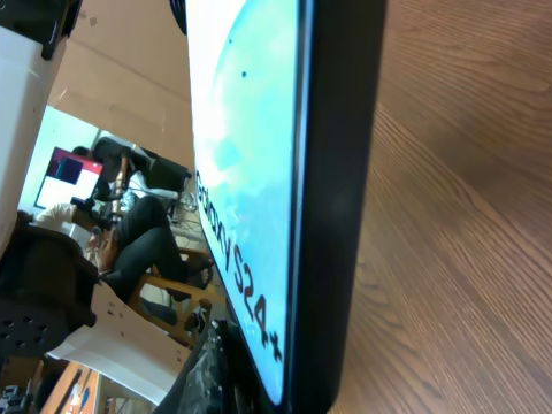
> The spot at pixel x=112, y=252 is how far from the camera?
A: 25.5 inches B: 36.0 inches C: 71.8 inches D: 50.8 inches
C
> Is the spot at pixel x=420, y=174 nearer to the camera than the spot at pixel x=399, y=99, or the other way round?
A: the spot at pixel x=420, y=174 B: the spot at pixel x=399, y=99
A
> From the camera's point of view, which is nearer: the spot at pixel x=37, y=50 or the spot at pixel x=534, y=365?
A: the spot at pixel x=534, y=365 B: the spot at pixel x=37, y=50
B
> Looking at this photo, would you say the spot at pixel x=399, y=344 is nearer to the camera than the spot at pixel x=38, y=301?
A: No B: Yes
A
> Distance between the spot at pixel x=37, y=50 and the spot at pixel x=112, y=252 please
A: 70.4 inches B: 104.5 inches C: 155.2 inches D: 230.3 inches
A
